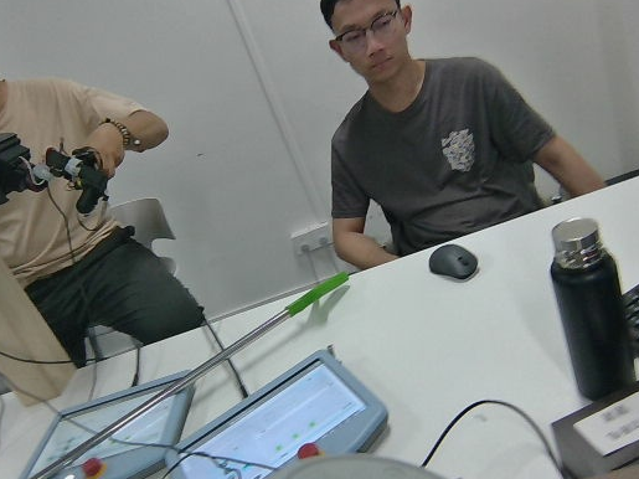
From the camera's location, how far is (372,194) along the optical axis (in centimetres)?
148.1

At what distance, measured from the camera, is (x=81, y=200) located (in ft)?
3.709

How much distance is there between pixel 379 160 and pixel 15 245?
3.166ft

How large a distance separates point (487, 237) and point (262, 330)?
470 mm

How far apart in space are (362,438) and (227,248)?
1845mm

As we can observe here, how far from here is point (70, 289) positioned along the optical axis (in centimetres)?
150.8

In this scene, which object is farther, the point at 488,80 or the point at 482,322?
the point at 488,80

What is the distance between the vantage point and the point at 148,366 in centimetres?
118.8

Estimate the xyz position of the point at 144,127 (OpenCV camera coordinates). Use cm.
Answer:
(-46.2, -29.7, 150.6)

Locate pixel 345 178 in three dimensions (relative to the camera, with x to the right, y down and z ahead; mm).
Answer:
(67, -159, 1486)

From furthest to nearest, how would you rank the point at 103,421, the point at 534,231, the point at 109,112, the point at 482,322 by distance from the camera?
1. the point at 109,112
2. the point at 534,231
3. the point at 103,421
4. the point at 482,322

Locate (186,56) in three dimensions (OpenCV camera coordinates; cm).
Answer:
(-50.7, -69.9, 218.0)

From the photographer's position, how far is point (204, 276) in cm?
258.4

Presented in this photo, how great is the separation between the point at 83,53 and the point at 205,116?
50.6 centimetres

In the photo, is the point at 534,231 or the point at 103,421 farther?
the point at 534,231

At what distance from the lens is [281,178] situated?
2.387 m

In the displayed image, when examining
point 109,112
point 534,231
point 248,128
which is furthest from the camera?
point 248,128

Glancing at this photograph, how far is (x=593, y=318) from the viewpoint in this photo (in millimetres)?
638

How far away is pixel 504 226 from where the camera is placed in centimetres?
114.2

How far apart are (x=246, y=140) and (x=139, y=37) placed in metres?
0.552

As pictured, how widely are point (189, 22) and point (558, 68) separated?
1.424m

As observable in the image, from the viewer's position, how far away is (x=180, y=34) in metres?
2.145

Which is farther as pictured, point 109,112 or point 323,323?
point 109,112
